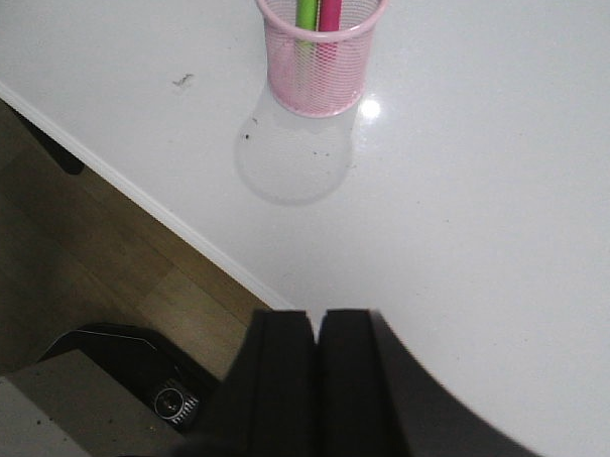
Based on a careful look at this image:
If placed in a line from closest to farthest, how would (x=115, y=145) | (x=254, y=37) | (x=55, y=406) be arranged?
(x=115, y=145), (x=254, y=37), (x=55, y=406)

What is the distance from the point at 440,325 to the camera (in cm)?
34.8

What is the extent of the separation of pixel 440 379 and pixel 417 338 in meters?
0.03

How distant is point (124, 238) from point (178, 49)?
87.8cm

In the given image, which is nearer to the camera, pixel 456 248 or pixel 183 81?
pixel 456 248

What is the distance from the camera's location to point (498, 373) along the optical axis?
33.8cm

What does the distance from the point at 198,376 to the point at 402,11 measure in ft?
2.90

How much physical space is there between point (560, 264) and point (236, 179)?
24.7 centimetres

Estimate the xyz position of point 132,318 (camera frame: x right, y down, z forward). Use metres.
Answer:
(-0.395, 0.205, 1.152)

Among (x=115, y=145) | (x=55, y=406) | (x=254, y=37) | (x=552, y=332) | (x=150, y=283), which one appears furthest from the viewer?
(x=150, y=283)

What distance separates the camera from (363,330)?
10.5cm

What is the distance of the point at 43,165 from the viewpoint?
4.165ft

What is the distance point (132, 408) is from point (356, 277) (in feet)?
2.48

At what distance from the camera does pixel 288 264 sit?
0.36 metres

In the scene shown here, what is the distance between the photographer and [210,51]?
0.42 meters

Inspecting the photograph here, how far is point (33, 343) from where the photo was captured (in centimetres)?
113.4

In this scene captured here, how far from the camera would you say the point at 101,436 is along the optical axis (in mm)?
808

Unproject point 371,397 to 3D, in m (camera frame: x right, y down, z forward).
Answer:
(0.011, 0.029, 0.086)

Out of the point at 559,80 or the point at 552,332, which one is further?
the point at 559,80

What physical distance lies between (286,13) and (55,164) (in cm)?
110.0

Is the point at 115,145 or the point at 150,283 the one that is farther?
the point at 150,283

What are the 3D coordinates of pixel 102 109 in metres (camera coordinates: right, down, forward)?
(-0.162, -0.095, 0.398)

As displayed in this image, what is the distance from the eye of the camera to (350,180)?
1.251 feet
